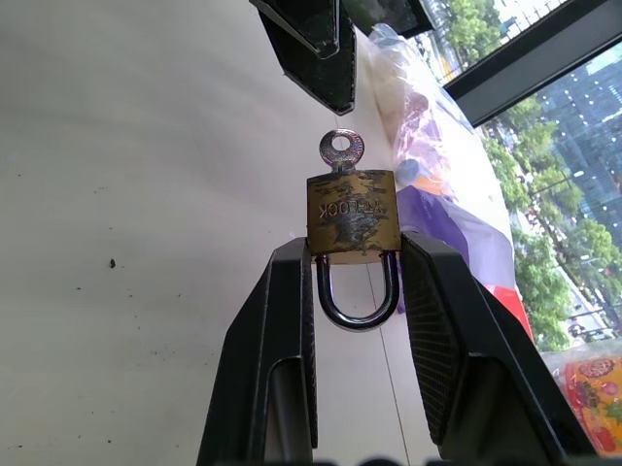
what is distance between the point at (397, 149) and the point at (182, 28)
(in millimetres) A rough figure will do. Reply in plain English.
roughly 271 mm
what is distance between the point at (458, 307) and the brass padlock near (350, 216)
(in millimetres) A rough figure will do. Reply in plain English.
roughly 38 mm
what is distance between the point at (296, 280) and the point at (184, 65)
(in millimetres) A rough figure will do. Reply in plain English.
roughly 274 mm
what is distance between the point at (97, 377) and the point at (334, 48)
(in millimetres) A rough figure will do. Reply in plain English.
roughly 160 mm
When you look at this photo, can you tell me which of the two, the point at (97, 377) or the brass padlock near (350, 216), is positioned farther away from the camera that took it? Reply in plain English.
That would be the point at (97, 377).
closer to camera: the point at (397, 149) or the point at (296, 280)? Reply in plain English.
The point at (296, 280) sits closer.
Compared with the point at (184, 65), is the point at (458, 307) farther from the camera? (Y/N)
N.
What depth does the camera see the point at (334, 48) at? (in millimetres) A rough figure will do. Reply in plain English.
It's roughly 118 mm from the lens.
